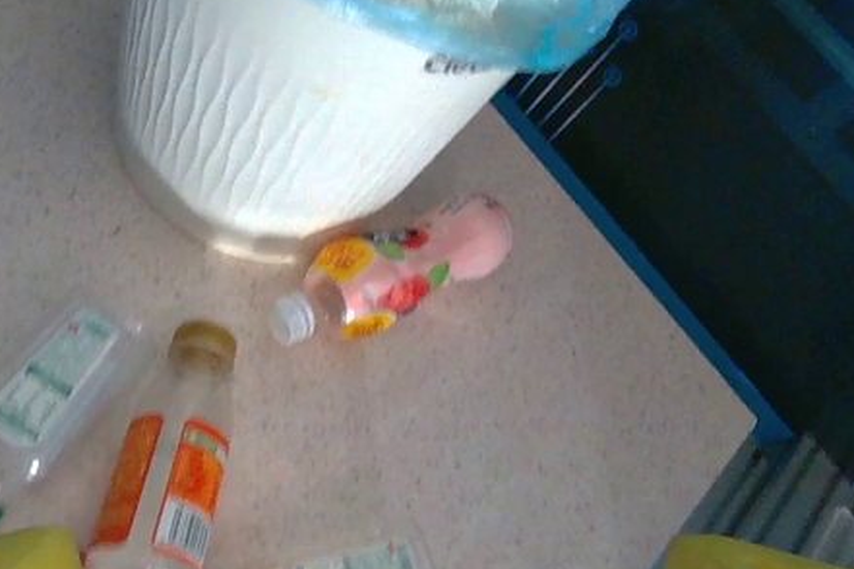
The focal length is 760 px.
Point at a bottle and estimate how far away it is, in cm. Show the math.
Pixel: (365, 281)
Endpoints: (375, 233), (404, 315)
Span in pixels = sqrt((404 - 375)^2 + (315 - 233)^2) = 87 px
Real span ≈ 6.0 cm
Distance = focal length * real span / span in pixels = 760 * 6.0 / 87 = 52.4 cm
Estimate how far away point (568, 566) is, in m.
0.531
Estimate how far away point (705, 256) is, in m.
0.695
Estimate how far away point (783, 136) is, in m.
0.603
